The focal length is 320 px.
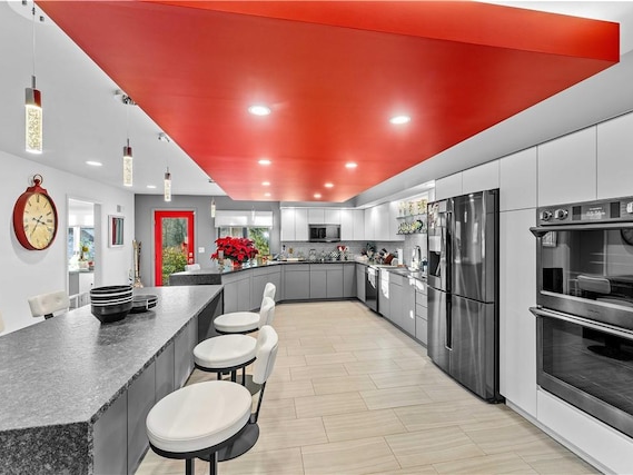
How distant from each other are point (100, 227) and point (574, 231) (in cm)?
733

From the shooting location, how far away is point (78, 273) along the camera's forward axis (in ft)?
19.8

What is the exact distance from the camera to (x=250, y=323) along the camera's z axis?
297cm

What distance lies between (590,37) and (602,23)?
73mm

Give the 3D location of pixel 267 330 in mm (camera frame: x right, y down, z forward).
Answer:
(-285, 546, 1863)

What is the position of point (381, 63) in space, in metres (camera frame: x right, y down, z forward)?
(0.28, -0.75, 1.36)

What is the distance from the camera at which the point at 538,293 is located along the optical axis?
240cm

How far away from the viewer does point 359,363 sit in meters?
3.76

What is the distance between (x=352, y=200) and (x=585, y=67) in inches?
254

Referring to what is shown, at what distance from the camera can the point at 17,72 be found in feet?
6.74

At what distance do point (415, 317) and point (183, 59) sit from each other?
411cm

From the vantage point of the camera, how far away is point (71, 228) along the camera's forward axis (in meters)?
6.96

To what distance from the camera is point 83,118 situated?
2820mm

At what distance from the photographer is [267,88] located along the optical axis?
1.60 meters

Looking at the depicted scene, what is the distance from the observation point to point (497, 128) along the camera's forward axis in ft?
7.83

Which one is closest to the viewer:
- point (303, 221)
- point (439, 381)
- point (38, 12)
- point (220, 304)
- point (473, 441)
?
point (38, 12)

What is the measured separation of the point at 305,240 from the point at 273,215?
3.55ft

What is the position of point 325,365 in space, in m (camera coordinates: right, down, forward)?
(0.11, 1.49, 3.69)

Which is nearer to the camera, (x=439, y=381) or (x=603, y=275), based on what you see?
(x=603, y=275)

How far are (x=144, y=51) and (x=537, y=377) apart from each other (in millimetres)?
3195

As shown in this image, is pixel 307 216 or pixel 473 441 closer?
pixel 473 441

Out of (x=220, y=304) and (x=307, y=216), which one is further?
(x=307, y=216)

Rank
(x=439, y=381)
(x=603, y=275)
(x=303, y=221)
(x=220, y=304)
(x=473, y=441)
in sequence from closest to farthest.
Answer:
1. (x=603, y=275)
2. (x=473, y=441)
3. (x=439, y=381)
4. (x=220, y=304)
5. (x=303, y=221)
